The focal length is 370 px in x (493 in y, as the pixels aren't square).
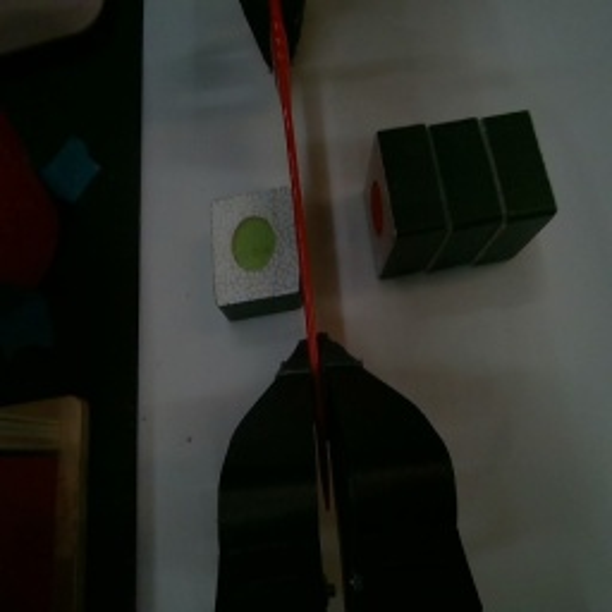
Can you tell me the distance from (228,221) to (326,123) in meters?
0.062

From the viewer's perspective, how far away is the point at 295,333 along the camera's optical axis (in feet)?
0.504

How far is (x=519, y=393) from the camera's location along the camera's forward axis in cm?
14.9

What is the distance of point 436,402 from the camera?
0.149 m

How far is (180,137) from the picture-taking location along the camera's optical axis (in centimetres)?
17.2

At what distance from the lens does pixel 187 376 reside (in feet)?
0.497

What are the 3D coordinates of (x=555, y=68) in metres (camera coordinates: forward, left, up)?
(0.175, -0.120, 0.088)

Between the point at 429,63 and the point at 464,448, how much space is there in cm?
13.4

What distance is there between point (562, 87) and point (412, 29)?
0.243 feet

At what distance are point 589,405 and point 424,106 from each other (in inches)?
4.71

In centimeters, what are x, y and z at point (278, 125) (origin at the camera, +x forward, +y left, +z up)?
(17.3, 1.3, 6.6)

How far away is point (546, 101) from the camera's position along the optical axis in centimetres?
17.2

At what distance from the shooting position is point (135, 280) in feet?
0.523

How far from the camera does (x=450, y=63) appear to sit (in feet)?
0.578
